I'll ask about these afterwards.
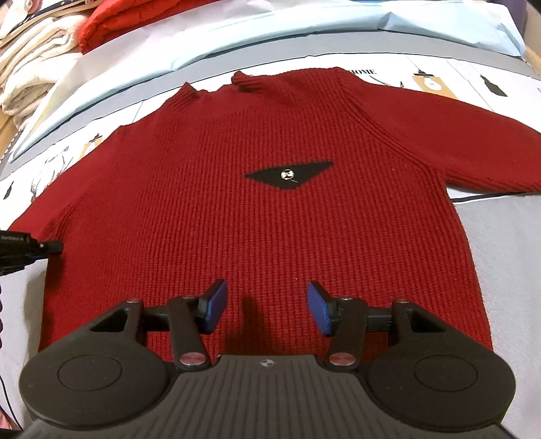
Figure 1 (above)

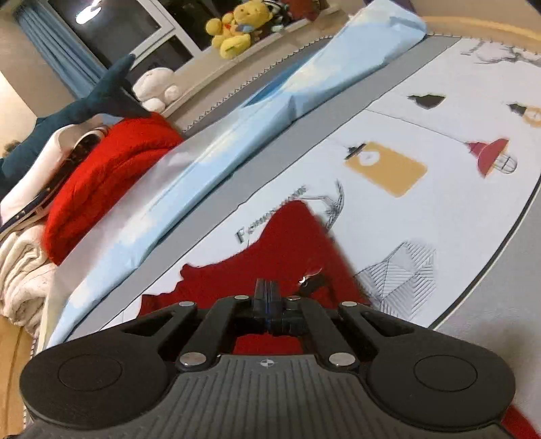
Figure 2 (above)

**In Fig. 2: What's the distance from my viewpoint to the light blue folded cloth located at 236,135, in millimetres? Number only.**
563

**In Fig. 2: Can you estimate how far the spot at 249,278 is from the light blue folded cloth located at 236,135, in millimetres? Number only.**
397

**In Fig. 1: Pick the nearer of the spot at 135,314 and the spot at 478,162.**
spot at 135,314

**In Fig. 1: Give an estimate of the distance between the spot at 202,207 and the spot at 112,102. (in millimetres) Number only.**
456

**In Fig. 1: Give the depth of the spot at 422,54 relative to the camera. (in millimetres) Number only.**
336

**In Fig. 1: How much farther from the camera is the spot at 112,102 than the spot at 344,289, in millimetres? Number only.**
273

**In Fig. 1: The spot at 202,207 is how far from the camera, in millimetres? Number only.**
250

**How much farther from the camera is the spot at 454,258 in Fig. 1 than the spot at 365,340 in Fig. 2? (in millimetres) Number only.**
105

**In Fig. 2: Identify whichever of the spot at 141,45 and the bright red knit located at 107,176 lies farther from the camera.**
spot at 141,45

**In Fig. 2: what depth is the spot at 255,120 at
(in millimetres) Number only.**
544

